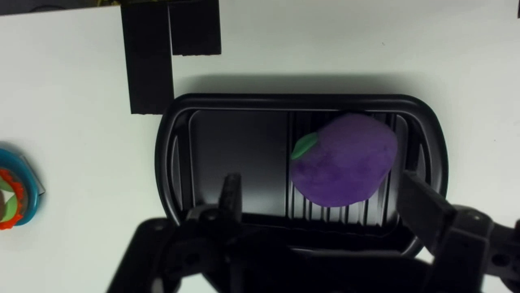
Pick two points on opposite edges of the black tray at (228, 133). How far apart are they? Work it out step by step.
True size ≈ 25.7 cm
Edges: (155, 162), (447, 177)
Size in the image = sqrt((447 - 155)^2 + (177 - 162)^2) = 292 px
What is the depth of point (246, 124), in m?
0.295
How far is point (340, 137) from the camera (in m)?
0.226
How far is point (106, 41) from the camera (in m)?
0.304
